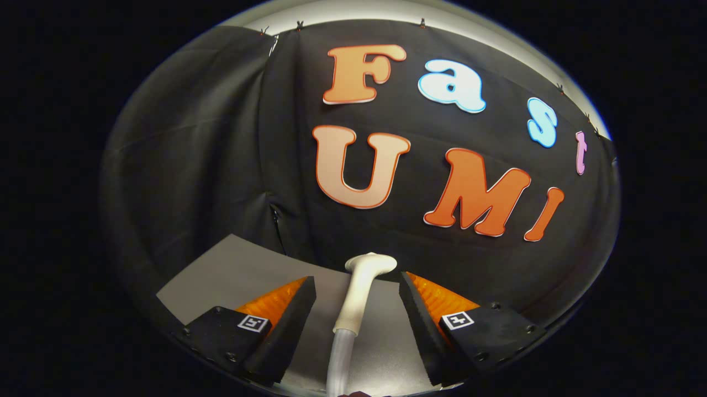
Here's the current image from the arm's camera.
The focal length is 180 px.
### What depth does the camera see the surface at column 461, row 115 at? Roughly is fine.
Estimated at 44 centimetres.

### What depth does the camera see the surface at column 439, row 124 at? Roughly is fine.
Estimated at 48 centimetres.

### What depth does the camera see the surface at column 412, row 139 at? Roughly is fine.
Estimated at 52 centimetres.

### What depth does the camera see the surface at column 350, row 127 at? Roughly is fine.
Estimated at 56 centimetres.

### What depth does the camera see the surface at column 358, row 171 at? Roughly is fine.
Estimated at 62 centimetres.

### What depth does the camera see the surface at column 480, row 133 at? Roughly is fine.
Estimated at 45 centimetres.

